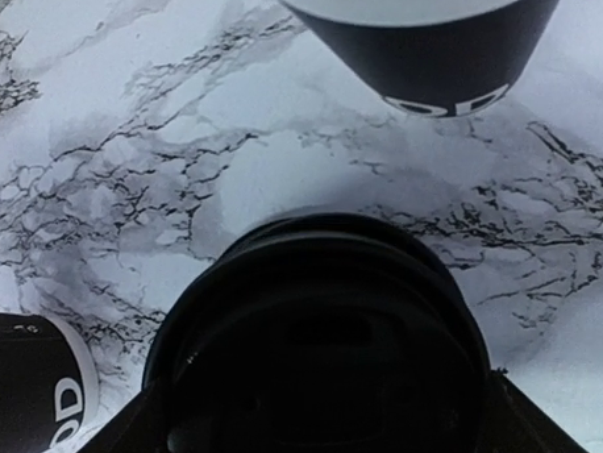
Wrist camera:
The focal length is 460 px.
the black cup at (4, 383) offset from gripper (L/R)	Left 12.2 centimeters.
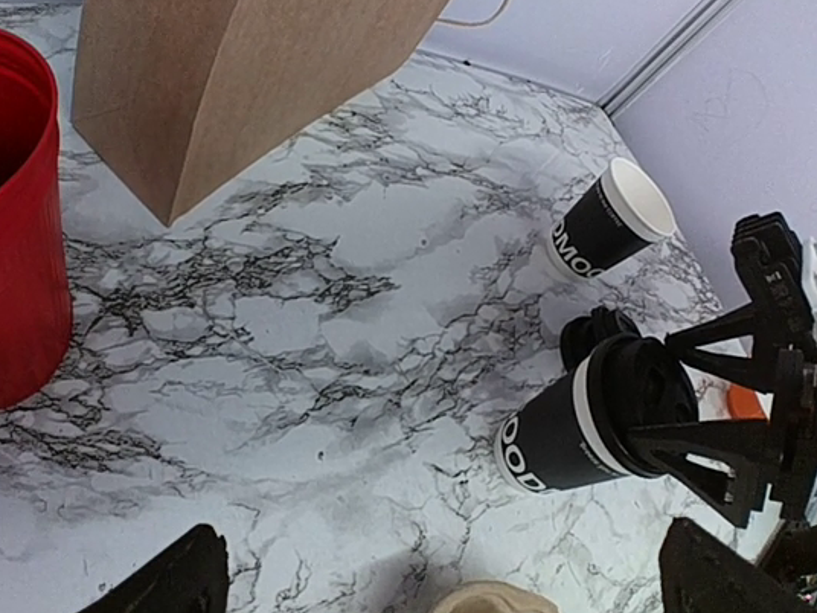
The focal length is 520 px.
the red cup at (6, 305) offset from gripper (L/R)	Left 16.0 centimeters.
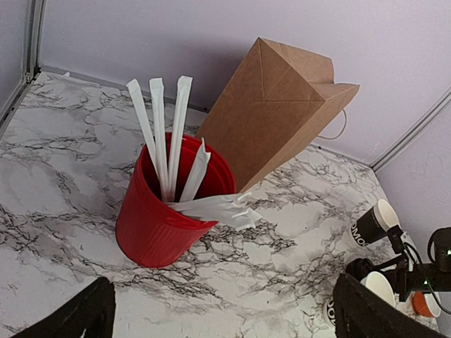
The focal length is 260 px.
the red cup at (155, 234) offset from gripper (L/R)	Left 6.8 centimeters.
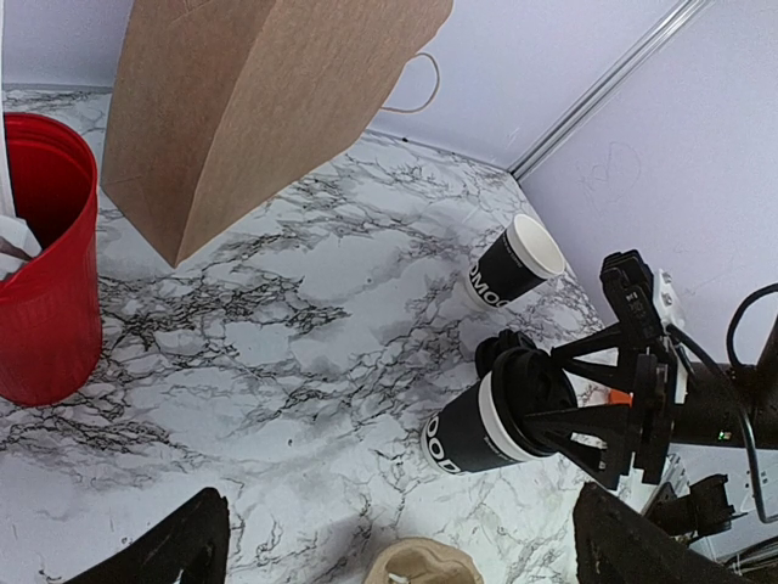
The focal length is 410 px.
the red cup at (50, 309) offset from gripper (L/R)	Left 16.0 centimeters.
